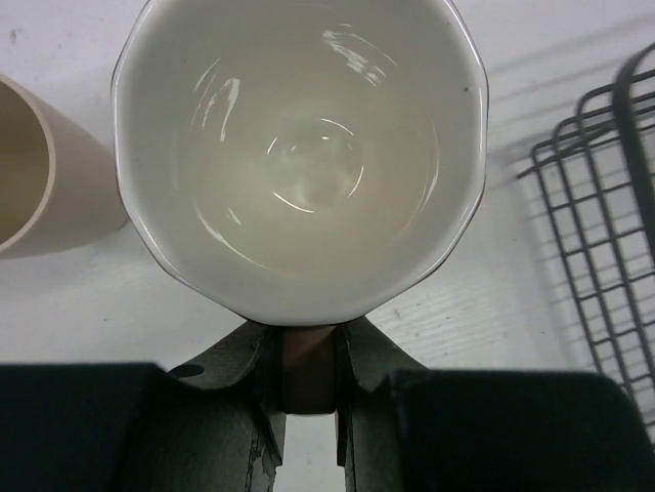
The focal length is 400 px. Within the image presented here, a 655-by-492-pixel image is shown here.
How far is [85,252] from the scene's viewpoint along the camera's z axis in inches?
9.94

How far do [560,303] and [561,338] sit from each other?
0.079 feet

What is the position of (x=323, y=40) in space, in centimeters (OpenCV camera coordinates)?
(-0.2, -4.9, 9.3)

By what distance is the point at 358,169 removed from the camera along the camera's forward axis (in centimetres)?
10.9

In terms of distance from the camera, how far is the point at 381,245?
0.324ft

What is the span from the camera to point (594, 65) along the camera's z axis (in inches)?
10.85

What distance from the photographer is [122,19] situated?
254mm

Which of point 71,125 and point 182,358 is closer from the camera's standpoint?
point 71,125

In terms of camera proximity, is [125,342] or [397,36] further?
[125,342]

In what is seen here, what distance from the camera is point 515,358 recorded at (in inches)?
10.70

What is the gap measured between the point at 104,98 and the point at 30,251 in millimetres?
130

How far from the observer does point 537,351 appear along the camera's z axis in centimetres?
27.3

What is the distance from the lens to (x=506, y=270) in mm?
271

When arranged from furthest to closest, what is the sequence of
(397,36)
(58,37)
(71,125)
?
(58,37)
(71,125)
(397,36)

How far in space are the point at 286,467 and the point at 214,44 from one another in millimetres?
256

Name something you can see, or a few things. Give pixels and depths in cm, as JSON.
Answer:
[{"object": "pink mug", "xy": [299, 154], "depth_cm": 11.1}]

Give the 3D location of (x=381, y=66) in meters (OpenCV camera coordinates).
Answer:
(0.011, -0.044, 0.095)

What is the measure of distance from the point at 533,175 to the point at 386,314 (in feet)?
0.457
